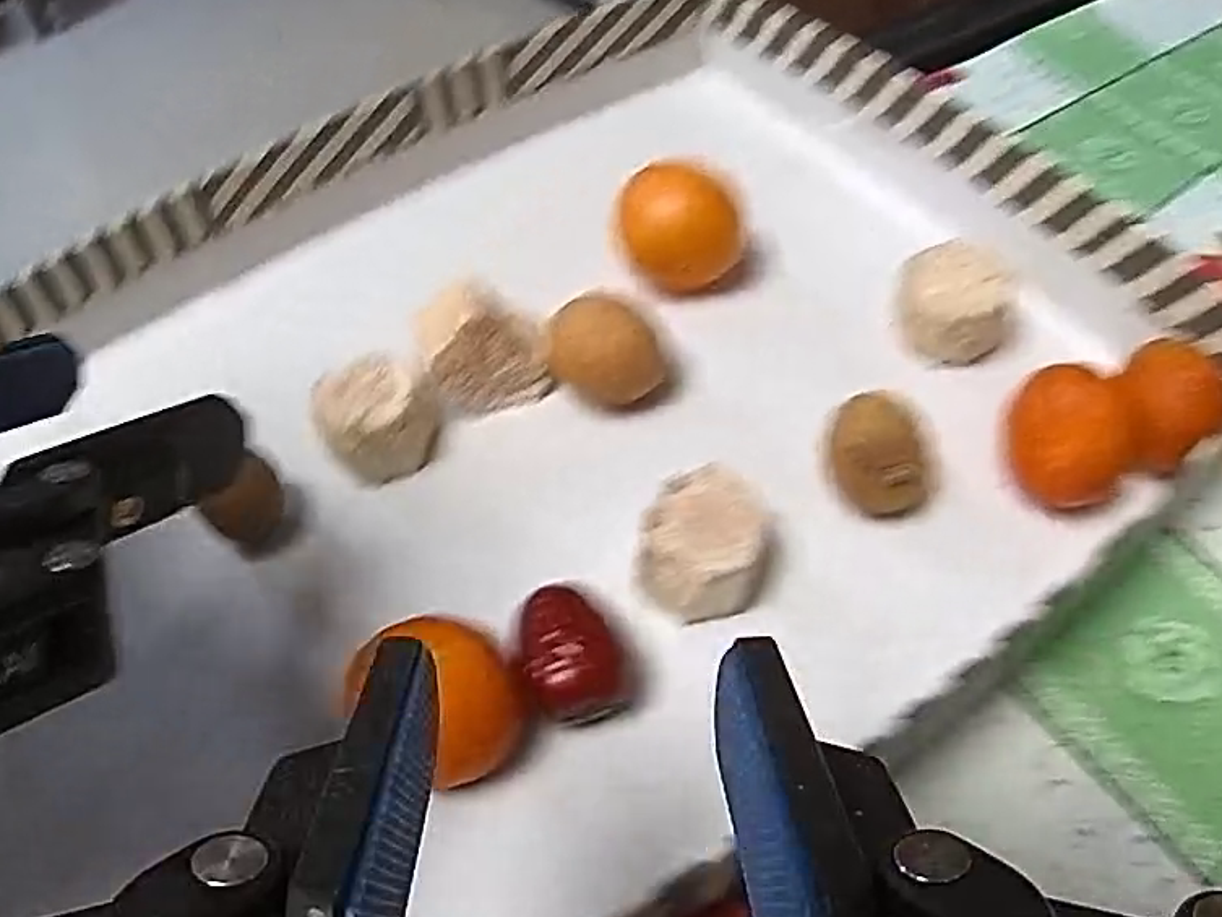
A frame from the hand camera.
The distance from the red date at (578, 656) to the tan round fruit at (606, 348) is 7.7 centimetres.
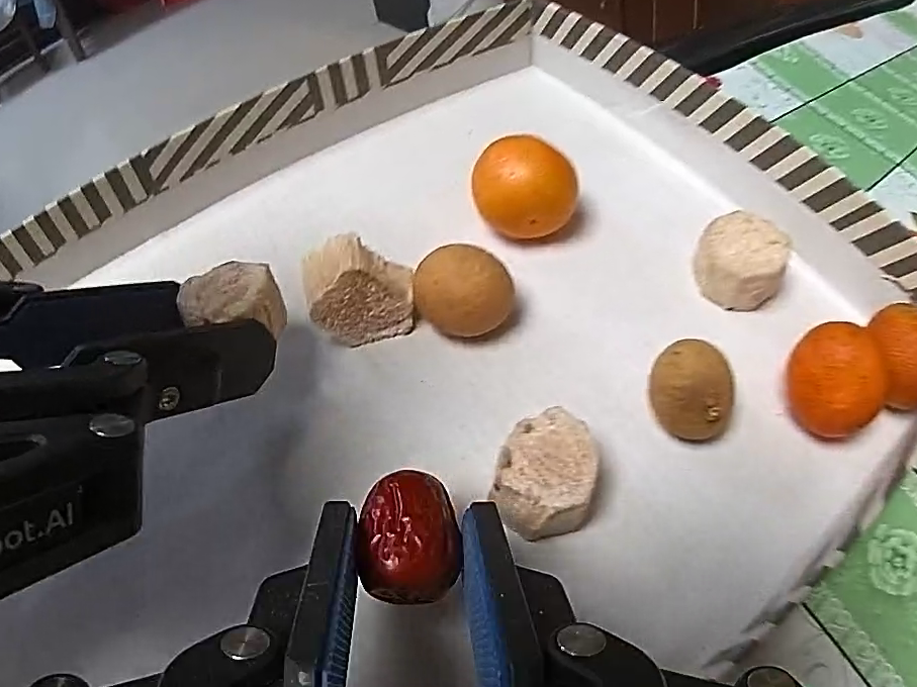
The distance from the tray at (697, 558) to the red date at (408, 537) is 7.5 centimetres.
